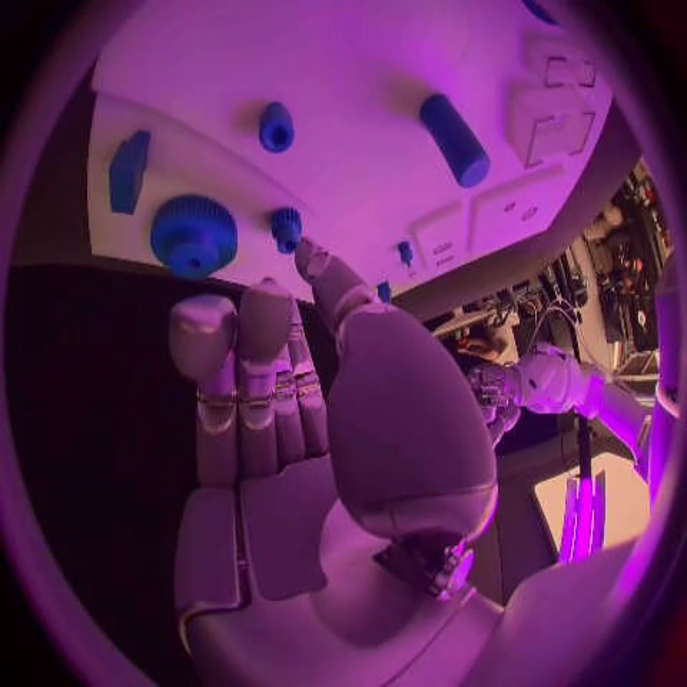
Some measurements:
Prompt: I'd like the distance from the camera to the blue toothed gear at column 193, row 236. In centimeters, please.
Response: Around 8.7 centimeters.

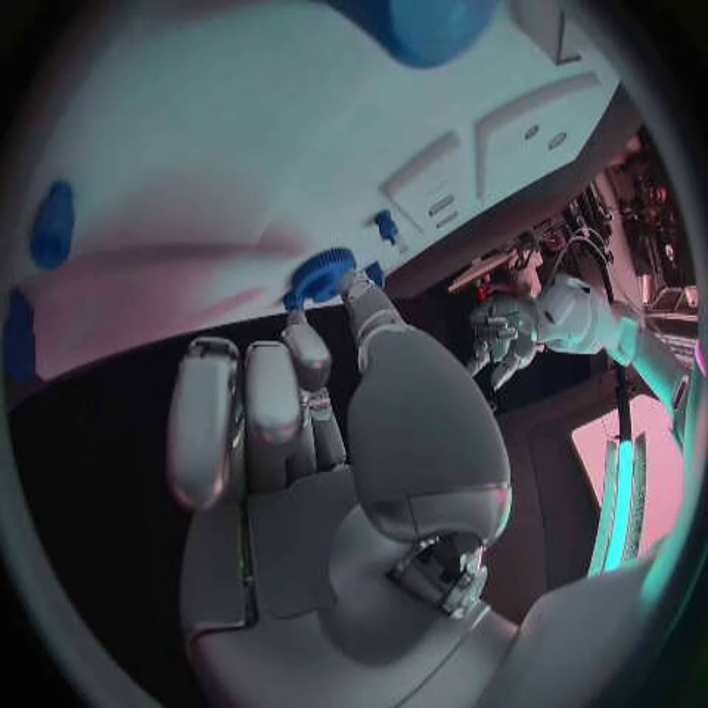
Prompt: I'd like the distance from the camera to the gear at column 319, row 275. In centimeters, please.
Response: Around 15.0 centimeters.

